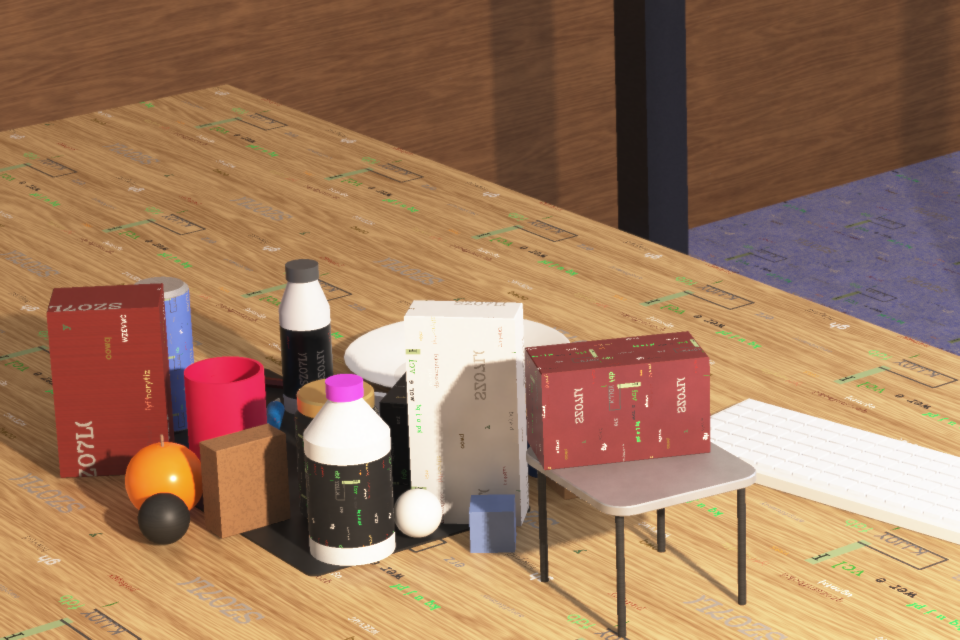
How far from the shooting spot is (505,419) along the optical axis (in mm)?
2526

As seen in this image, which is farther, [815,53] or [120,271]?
[815,53]

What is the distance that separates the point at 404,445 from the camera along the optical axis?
2.63 metres

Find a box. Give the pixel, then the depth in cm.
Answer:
(467, 403), 252.7 cm

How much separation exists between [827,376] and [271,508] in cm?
58.1

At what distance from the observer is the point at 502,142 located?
18.880 ft

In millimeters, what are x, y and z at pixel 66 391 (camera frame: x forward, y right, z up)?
(2664, -353, -61)

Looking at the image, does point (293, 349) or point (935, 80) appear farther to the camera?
point (935, 80)

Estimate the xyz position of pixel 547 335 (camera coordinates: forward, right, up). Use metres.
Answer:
(2.934, 0.064, -0.015)

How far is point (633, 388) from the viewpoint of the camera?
237.4cm

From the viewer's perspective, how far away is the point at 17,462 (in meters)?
2.73

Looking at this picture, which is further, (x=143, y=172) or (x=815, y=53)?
(x=815, y=53)

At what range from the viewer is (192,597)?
8.044 feet

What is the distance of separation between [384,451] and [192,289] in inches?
28.67

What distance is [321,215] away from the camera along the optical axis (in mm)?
3384

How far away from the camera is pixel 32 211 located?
3.43 metres

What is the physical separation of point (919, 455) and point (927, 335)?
288.9 cm

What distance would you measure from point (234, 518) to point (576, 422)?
1.114ft

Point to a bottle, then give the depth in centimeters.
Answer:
(303,330), 278.4 centimeters
